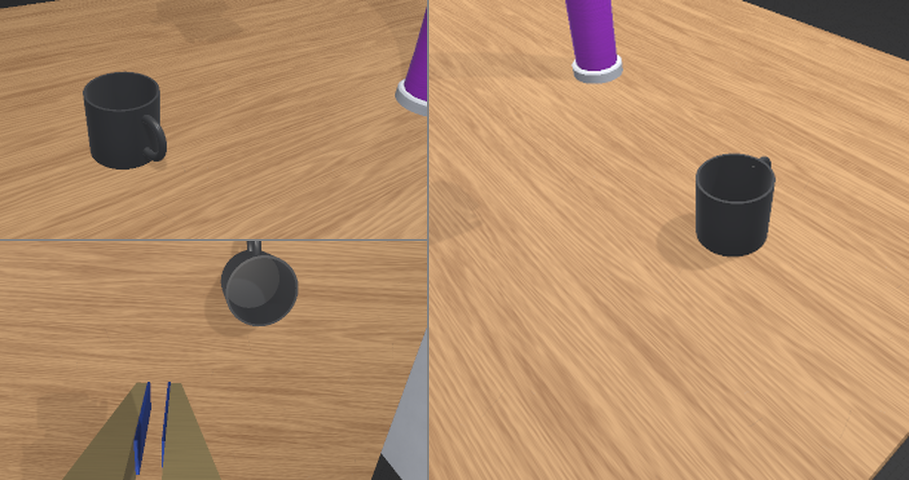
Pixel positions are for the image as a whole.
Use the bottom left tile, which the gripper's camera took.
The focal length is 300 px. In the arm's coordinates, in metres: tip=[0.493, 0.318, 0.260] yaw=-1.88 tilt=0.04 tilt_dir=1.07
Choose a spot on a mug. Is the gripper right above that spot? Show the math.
Mug: pixel (259, 284)
Where the gripper would land: (186, 272)
Error right in the picture ~ 0.107 m
Error up in the picture ~ -0.014 m
Picture right, in the arm's axes = (cos(yaw), sin(yaw)) = (cos(-1.88), sin(-1.88)) = (-0.304, -0.953)
Picture up, in the arm's axes = (-sin(yaw), cos(yaw)) = (0.953, -0.304)
Move = error right * picture right + error up * picture up = 0.107 * (-0.304, -0.953) + (-0.014) * (0.953, -0.304) = (-0.046, -0.098) m
Target = tip + move = (0.493, 0.318) + (-0.046, -0.098) = (0.447, 0.220) m
Distance to move = sqrt((-0.046)**2 + (-0.098)**2) = 0.108 m
Lined up (within 0.02 m)? 0.108 >= 0.02, so no
